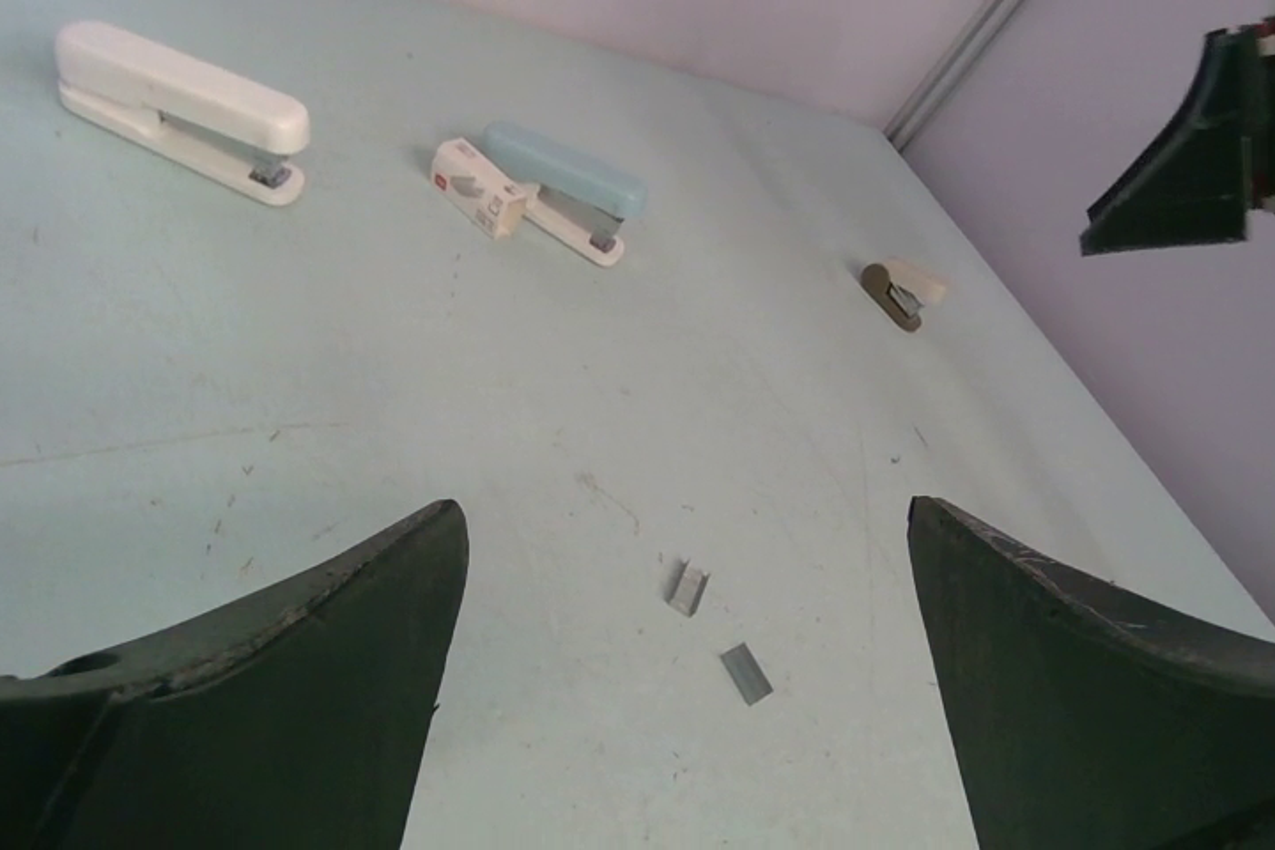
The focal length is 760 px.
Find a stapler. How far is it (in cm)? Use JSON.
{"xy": [197, 114], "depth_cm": 34.3}
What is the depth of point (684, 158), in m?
0.628
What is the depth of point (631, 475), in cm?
39.0
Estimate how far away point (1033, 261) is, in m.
0.844
